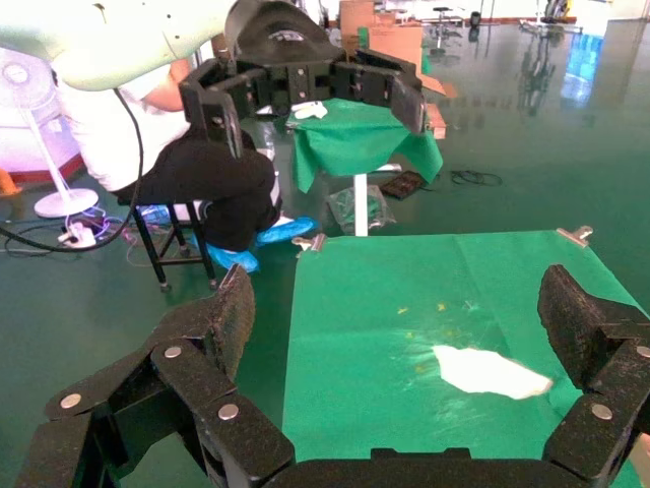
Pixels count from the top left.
Prompt: Would you say the spot at (85, 278) lies more than 4.1 m from where the camera is?
A. No B. Yes
Response: A

Prompt: Give the depth of the spot at (425, 284) relative to the camera.
A. 0.79 m B. 1.93 m C. 0.51 m D. 1.24 m
Response: A

Prompt: Estimate the depth separation of the spot at (82, 239) relative to the spot at (457, 365).
A. 0.75 m B. 1.48 m C. 0.38 m
Response: B

Prompt: the depth at the spot at (179, 248)?
A. 1.99 m B. 1.09 m
Response: A

Prompt: How far are the spot at (457, 365) and the spot at (274, 449) from each other?
A. 0.31 m B. 1.22 m C. 0.61 m D. 2.43 m
Response: C

